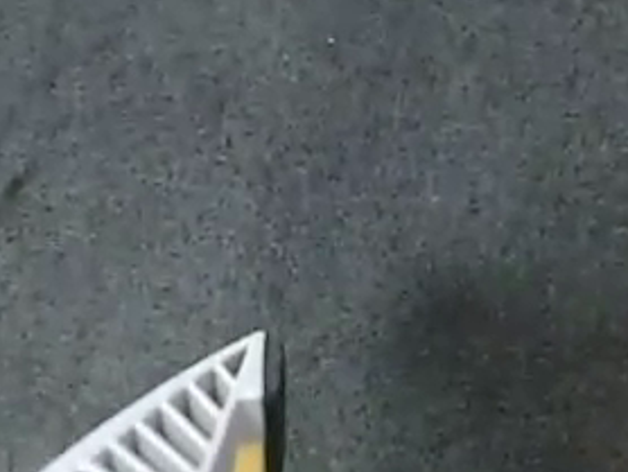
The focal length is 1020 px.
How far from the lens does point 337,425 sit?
0.144m

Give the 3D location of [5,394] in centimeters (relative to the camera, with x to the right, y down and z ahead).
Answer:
(-4.6, 2.3, 15.4)

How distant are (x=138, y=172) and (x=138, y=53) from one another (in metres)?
0.017

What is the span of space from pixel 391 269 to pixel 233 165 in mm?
27

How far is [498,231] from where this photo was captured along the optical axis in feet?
0.455

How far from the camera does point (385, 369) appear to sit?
0.142 meters

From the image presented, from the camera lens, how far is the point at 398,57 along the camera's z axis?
0.463 feet

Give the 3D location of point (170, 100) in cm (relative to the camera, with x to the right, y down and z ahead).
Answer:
(-2.1, -2.0, 14.8)

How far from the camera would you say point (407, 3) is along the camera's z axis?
0.141 m

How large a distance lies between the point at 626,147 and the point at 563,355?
1.13 inches

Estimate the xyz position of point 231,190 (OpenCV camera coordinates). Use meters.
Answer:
(-0.012, -0.006, 0.146)

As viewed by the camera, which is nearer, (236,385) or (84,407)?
(236,385)

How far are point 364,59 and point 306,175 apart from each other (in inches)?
0.71

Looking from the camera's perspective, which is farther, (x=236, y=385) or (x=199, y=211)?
(x=199, y=211)

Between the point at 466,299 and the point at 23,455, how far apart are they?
0.227ft

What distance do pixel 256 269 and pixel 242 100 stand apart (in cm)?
2.4

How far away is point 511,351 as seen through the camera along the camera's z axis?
0.454 ft

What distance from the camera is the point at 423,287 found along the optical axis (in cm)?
14.1

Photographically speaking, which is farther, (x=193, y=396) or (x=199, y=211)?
(x=199, y=211)

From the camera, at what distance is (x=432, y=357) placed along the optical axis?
14.1 cm

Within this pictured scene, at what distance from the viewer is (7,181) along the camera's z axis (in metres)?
0.154
